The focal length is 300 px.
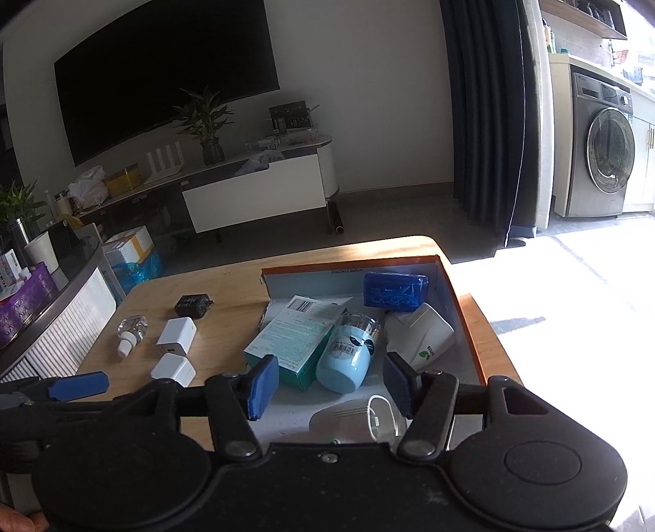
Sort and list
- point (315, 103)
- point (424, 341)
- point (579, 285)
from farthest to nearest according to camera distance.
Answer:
point (315, 103) → point (579, 285) → point (424, 341)

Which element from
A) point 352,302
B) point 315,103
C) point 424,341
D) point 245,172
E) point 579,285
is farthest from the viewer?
point 315,103

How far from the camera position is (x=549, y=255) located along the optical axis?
1039 mm

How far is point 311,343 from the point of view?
28.9 centimetres

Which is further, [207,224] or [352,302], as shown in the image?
[207,224]

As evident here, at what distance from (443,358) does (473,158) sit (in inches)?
48.10

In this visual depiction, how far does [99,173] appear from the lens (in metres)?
1.26

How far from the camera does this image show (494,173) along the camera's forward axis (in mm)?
1087

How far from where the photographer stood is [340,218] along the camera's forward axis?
150.7 centimetres

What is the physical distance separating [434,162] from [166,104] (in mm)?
1486

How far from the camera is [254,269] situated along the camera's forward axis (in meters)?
0.50

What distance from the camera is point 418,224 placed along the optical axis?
138.3cm

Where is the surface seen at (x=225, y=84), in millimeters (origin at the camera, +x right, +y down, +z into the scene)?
(-514, -1006, 1206)

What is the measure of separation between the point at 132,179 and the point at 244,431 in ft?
5.82

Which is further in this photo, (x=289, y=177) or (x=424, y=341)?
(x=289, y=177)

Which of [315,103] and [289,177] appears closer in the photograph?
[289,177]

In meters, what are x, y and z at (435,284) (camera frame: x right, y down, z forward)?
(0.129, -0.004, 0.358)

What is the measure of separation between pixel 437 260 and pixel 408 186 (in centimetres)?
140.7

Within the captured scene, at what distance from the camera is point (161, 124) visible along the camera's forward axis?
1.28m

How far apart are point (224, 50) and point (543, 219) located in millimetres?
1701

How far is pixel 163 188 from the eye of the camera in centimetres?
135.4

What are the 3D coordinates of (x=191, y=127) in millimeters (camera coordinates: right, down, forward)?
(-673, -782, 1236)

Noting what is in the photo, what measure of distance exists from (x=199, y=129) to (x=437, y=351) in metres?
1.42
